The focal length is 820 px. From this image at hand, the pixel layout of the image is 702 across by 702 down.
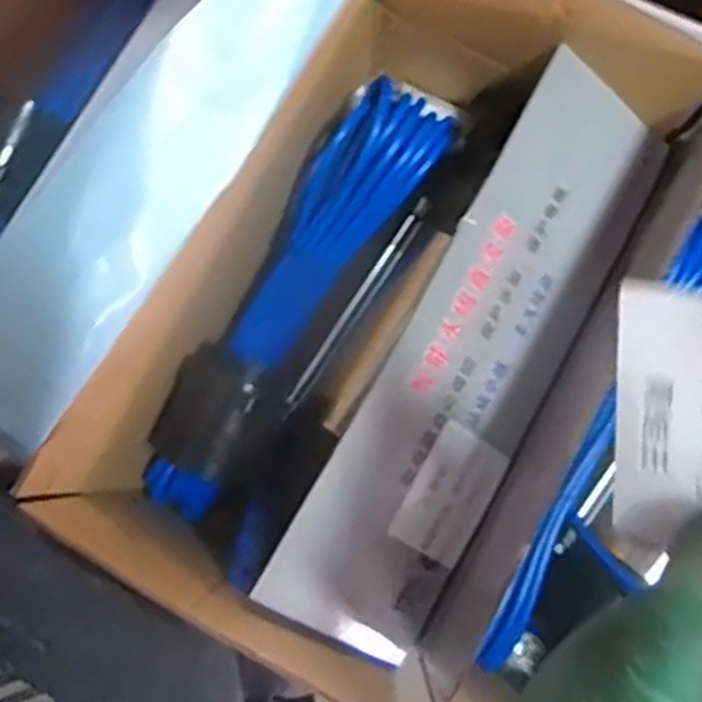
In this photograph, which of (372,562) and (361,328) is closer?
(372,562)

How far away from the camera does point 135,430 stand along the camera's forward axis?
0.572 meters

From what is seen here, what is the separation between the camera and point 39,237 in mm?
396

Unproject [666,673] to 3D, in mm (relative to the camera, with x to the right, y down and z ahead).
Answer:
(87, 89, 226)

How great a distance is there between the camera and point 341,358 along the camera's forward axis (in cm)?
60.7

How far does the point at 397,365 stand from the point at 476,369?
0.055 m

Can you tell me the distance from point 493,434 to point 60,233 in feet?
0.950

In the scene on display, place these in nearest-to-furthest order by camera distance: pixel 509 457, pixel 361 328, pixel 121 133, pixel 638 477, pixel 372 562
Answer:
1. pixel 638 477
2. pixel 121 133
3. pixel 372 562
4. pixel 509 457
5. pixel 361 328

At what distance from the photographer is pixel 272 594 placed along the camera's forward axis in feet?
1.529

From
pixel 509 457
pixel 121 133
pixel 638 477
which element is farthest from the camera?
pixel 509 457

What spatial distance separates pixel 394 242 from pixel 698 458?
0.386 meters

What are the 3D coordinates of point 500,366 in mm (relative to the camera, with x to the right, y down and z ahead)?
(95, 10, 519)

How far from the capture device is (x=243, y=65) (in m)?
0.385

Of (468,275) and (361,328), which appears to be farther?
(361,328)

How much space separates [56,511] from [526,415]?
0.957 feet

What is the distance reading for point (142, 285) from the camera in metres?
0.413

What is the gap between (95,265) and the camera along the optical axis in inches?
15.32

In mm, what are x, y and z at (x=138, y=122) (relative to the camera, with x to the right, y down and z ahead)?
(-97, -104, 376)

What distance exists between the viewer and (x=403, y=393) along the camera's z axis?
487 mm

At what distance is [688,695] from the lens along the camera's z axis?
0.225 m

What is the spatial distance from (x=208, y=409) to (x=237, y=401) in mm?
21

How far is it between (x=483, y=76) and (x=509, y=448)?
27.9 centimetres

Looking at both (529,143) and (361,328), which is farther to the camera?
(361,328)
